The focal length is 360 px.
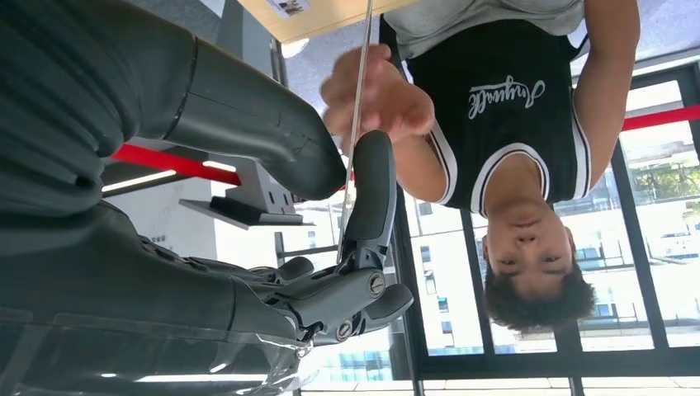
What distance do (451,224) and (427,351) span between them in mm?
1294

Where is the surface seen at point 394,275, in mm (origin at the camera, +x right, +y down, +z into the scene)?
(467, 748, 3627)

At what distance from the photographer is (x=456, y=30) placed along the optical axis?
84.3 cm

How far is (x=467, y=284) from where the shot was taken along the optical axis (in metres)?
3.546

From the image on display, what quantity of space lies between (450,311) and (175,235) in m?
2.716

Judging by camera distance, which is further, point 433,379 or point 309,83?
point 433,379

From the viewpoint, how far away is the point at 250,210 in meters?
1.268

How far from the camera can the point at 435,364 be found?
136.94 inches

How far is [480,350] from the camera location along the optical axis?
3403mm

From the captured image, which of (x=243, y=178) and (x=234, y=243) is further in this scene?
(x=234, y=243)

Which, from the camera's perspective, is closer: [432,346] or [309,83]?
[309,83]

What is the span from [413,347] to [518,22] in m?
3.271

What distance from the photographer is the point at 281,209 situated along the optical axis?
1361 millimetres

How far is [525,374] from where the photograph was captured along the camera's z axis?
3.254 meters

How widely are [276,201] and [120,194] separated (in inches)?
111.46

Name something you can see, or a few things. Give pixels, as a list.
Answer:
- thin card [357, 124]

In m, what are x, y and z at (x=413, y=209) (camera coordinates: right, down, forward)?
(0.686, 0.069, 3.818)

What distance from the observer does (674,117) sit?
1253mm
